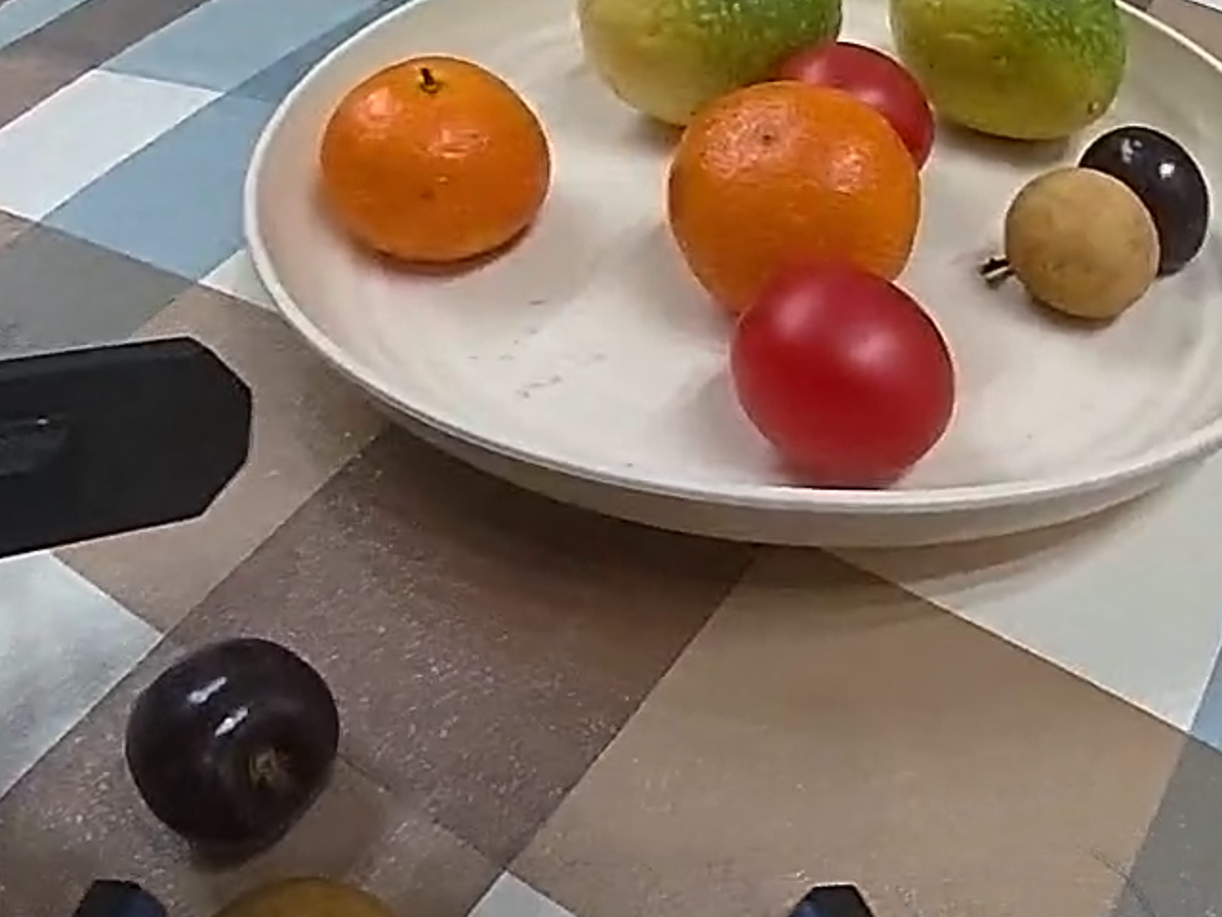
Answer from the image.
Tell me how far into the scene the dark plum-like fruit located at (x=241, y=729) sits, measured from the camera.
That's 14.6 centimeters.
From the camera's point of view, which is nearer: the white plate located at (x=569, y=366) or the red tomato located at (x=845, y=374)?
The red tomato is the nearer one.
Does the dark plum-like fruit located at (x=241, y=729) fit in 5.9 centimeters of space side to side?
yes
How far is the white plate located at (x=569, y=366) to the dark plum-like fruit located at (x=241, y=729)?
I'd say 9.5 centimeters.
